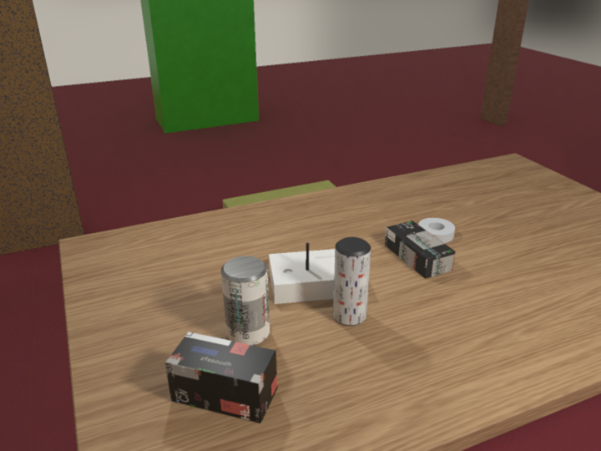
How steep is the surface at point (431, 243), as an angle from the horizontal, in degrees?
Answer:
0°
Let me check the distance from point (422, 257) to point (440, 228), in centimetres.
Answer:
17.6 cm
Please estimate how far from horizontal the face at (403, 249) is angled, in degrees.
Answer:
90°
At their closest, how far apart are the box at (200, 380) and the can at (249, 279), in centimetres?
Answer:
6.1 cm
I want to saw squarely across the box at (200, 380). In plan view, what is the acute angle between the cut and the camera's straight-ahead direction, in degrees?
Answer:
17°
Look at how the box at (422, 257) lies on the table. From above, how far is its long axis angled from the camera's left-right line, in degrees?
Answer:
64°
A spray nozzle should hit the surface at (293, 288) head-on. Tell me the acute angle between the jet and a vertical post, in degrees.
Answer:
90°
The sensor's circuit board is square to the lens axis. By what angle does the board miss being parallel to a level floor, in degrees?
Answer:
61°
